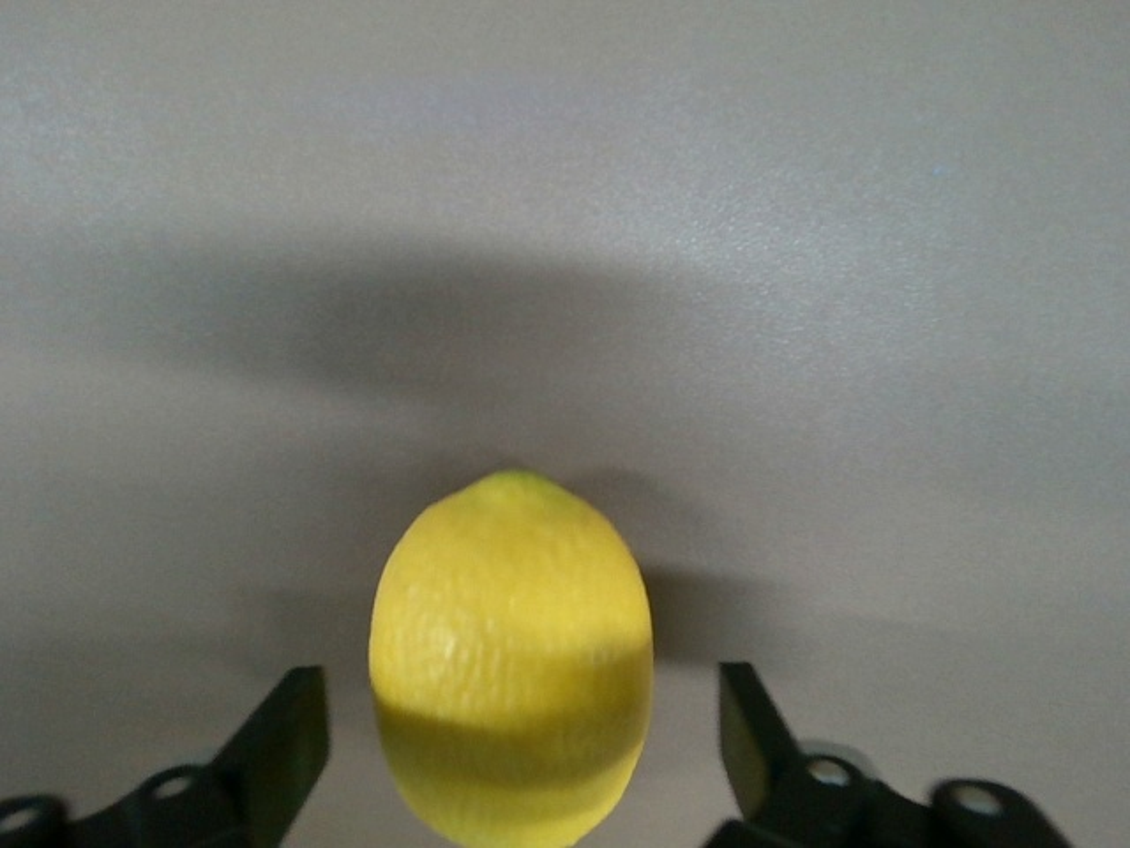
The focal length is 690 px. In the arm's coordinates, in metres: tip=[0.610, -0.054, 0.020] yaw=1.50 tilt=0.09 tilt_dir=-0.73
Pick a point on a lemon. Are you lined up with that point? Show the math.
Lemon: at (514, 663)
Going straight down, the gripper lands at: (524, 675)
Gap right in the image ~ 0.003 m
Gap up in the image ~ 0.024 m
Image right, in the arm's axes = (cos(yaw), sin(yaw)) = (cos(1.50), sin(1.50)) = (0.071, 0.997)
Image up, in the arm's axes = (-sin(yaw), cos(yaw)) = (-0.997, 0.071)
Move = gap right * image right + gap up * image up = 0.003 * (0.071, 0.997) + 0.024 * (-0.997, 0.071) = (-0.024, 0.005) m
Goal = tip + move = (0.610, -0.054) + (-0.024, 0.005) = (0.586, -0.049) m
Distance to move = sqrt((-0.024)**2 + 0.005**2) = 0.025 m
Lined up (within 0.02 m)? 0.025 >= 0.02, so no
